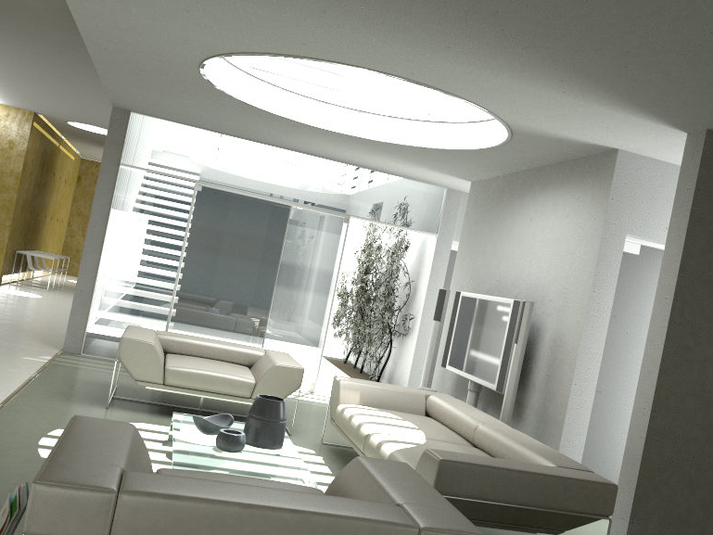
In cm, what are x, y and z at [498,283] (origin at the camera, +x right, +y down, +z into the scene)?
(135, 15, 775)

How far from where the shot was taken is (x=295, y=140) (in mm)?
8781

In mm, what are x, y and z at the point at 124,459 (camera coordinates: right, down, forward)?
(-808, 670, 2900)

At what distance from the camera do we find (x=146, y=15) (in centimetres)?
517

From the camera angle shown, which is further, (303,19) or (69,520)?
(303,19)

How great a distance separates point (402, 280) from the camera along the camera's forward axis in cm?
1099

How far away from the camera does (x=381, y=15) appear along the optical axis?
422 centimetres

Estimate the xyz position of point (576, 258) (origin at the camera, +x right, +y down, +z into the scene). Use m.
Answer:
(1.71, -0.07, 6.32)

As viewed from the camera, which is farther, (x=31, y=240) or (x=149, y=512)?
(x=31, y=240)

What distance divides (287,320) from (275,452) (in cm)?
440

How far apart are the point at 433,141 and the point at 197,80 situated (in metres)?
2.15

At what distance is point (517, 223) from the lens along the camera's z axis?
7581mm

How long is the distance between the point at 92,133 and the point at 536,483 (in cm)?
1509

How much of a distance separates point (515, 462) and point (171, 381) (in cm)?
324

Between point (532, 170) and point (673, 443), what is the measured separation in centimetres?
321

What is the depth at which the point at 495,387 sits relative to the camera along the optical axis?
22.2ft

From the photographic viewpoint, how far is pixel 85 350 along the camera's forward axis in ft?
29.8

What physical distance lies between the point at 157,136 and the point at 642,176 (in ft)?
17.6

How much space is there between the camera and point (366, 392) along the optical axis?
6.48 meters

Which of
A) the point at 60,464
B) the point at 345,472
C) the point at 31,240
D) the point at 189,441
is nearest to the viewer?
the point at 60,464

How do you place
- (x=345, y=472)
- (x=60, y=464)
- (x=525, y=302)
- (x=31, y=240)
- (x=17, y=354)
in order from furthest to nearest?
(x=31, y=240) → (x=17, y=354) → (x=525, y=302) → (x=345, y=472) → (x=60, y=464)

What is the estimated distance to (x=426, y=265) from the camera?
33.0ft

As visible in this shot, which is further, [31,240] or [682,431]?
[31,240]
